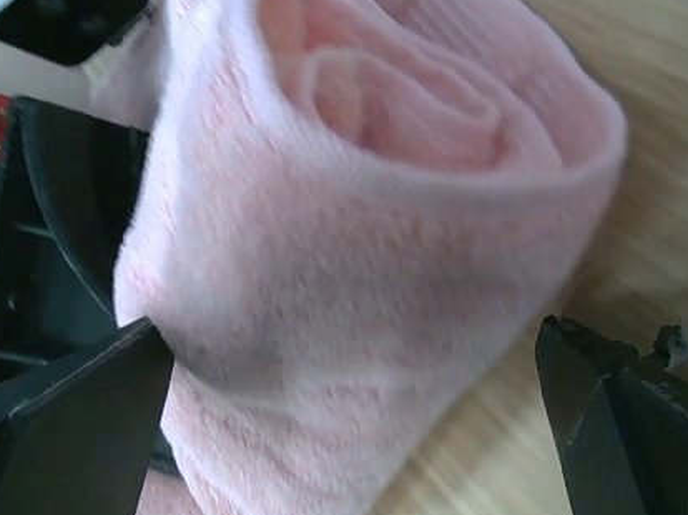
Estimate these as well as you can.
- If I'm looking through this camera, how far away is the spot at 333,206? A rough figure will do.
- 0.11 meters
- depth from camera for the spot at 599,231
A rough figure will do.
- 0.14 meters
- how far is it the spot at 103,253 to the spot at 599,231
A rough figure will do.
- 0.15 meters
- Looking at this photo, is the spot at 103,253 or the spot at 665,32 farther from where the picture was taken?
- The spot at 103,253
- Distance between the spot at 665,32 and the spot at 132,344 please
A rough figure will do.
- 0.12 meters
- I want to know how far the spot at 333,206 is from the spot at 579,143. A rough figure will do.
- 0.06 meters
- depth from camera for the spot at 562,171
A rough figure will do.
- 0.12 meters
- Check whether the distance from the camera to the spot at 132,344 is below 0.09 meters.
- Nope
